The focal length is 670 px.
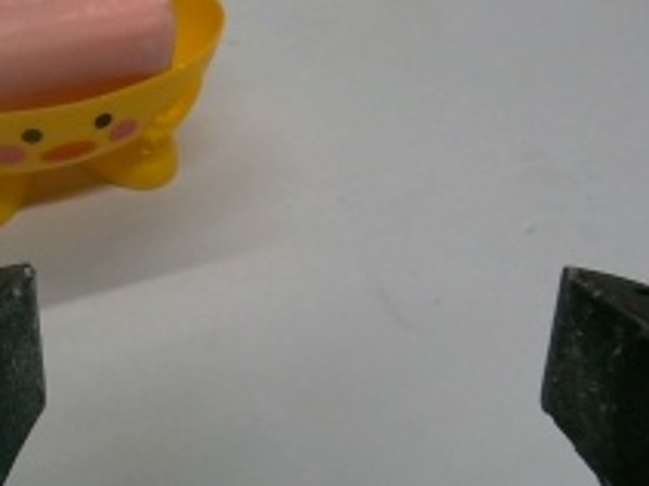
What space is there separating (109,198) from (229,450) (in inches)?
4.04

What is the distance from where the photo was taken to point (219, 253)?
0.753 ft

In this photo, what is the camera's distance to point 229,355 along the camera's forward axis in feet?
0.674

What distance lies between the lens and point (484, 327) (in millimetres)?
232

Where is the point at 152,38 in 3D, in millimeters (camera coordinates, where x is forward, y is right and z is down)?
(185, -49, -57)

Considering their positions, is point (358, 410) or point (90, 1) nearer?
point (90, 1)

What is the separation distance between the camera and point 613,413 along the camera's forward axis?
3.41 inches

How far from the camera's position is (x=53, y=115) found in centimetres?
18.0

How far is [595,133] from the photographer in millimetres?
311

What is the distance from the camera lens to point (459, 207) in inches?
10.46

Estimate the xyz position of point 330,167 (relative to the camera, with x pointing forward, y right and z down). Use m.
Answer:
(0.266, 0.001, -0.029)

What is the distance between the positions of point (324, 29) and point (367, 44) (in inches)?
0.87

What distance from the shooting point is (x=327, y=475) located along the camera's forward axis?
0.189 metres

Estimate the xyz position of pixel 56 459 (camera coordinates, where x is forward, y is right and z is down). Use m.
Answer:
(0.174, -0.074, 0.060)

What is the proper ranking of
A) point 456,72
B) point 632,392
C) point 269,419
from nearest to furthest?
point 632,392 < point 269,419 < point 456,72

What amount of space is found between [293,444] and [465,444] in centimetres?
5.2

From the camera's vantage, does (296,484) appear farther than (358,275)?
No

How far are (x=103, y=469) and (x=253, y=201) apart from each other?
0.111 metres

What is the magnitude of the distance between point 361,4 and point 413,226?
14.5 cm

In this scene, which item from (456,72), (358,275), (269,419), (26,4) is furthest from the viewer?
(456,72)

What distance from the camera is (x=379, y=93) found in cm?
30.1

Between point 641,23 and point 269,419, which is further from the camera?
point 641,23

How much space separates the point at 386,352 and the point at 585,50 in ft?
0.707
